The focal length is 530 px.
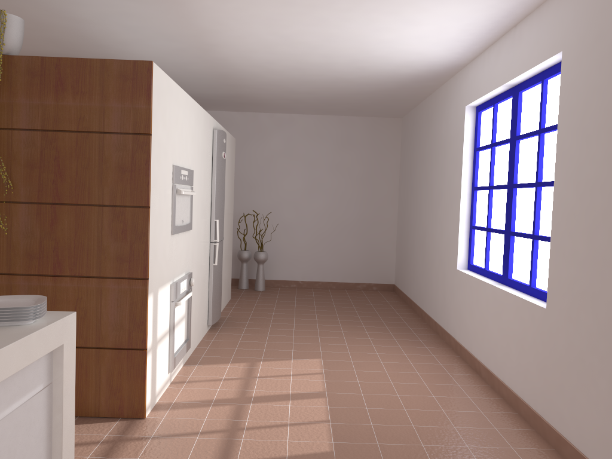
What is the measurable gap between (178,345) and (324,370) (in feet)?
3.59

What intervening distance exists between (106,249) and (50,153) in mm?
604

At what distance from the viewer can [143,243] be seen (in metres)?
2.94

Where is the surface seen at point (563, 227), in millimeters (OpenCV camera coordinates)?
(1374, -11, 2830)

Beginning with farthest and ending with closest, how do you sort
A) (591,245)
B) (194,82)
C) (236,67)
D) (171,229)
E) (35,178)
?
(194,82) → (236,67) → (171,229) → (35,178) → (591,245)

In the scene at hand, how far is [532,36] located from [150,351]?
3.01 metres

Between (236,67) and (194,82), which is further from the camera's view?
(194,82)

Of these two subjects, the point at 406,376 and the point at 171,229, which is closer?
the point at 171,229

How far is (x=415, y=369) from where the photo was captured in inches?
161

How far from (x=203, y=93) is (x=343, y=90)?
67.0 inches

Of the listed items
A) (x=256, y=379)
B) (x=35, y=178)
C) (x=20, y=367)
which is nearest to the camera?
(x=20, y=367)

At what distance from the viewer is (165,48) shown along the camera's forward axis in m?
4.45

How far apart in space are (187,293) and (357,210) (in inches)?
161

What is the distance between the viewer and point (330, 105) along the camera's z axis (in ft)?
22.3

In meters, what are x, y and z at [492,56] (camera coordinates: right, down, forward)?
(1.41, -1.31, 4.01)

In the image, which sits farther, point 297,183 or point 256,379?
point 297,183

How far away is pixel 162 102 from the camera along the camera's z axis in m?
3.14

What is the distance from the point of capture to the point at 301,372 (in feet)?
12.9

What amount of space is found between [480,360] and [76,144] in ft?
10.4

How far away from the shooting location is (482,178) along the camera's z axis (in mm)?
4662

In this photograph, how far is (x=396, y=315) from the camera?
19.8ft

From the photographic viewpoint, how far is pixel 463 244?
4.69 metres

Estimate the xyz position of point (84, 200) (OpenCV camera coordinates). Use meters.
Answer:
(-1.22, -0.16, 2.93)
